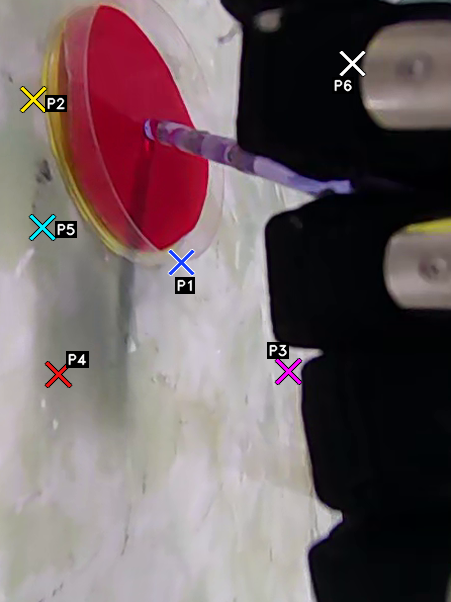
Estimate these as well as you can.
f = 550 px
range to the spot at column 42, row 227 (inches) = 5.5
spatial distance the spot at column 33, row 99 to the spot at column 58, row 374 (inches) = 2.8
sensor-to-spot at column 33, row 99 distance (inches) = 5.6
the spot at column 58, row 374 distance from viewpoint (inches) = 5.6
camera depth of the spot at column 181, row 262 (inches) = 8.2
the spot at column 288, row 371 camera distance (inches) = 12.4
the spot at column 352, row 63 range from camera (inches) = 2.3
